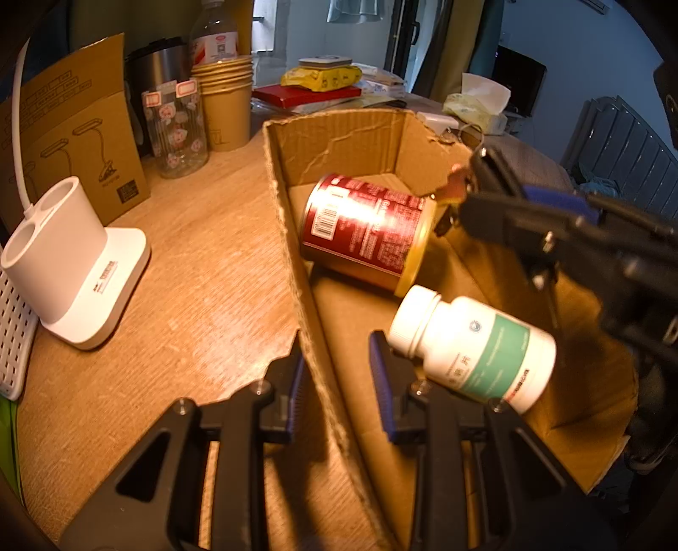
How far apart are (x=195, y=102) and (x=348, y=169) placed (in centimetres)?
16.9

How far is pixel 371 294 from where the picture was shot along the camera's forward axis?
151mm

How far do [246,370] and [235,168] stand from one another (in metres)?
0.209

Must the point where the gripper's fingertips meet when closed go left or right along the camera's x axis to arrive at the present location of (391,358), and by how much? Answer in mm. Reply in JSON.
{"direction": "right", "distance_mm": 22}

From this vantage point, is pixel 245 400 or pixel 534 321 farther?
pixel 534 321

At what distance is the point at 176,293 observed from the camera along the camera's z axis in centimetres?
14.1

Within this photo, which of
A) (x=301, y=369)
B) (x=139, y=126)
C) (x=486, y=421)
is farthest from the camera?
(x=139, y=126)

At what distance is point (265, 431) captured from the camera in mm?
64

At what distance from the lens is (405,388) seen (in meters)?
0.078

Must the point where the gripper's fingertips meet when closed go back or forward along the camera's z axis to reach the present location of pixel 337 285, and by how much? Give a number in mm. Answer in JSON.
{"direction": "forward", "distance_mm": 23}

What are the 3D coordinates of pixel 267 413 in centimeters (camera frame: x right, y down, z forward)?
(-2.1, 4.3, 6.9)

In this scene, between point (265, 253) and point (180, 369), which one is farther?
point (265, 253)

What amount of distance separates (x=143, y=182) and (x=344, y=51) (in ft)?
7.615

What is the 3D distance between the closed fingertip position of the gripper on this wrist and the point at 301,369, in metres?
0.043

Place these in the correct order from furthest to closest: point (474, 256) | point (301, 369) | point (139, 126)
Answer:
point (139, 126)
point (474, 256)
point (301, 369)

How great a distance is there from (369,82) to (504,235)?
0.559 m

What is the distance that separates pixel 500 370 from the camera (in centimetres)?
8.2

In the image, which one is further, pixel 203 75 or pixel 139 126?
pixel 139 126

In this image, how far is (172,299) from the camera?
0.453 feet

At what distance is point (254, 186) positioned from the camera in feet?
0.717

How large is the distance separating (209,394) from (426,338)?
10.5cm

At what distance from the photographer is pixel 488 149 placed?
82 millimetres

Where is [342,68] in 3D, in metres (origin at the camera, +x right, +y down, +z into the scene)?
(0.010, -0.351, 0.346)

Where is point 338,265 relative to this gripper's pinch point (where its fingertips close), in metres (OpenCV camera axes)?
(0.001, -0.039, 0.003)

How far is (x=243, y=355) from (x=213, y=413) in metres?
0.056

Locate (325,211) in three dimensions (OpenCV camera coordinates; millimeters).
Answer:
(-6, -30, 123)

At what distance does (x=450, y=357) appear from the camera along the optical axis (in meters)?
0.091
